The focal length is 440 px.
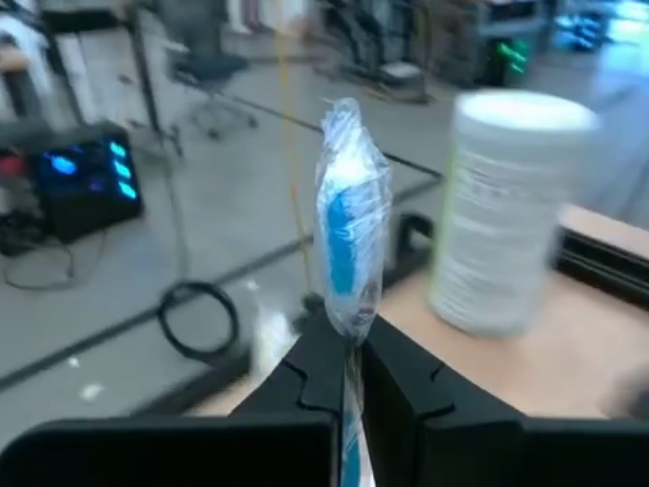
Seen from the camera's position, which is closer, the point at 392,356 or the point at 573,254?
the point at 392,356

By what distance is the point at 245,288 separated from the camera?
181.3cm

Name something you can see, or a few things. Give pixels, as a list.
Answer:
- clear wrapper [346, 230]

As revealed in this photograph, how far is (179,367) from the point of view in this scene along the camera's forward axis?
1.450 metres

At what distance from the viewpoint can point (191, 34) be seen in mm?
3202

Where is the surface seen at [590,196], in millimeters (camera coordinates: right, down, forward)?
(1459, -256, 2456)

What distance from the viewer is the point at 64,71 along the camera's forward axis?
100.15 inches

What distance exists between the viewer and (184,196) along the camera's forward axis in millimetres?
2511

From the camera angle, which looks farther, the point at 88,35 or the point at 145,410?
the point at 88,35

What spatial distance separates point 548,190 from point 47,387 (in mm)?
1572

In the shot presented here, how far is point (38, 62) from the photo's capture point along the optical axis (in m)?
2.205

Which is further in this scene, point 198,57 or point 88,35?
point 198,57

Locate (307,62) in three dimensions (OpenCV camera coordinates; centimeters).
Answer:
(-20.1, -210.9, 512.6)

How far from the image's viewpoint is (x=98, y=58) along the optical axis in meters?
2.833

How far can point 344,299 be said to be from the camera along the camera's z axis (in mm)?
93

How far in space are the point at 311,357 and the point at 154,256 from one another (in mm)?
2080

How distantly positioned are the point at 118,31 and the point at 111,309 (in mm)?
1998

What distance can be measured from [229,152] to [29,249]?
4.721 feet
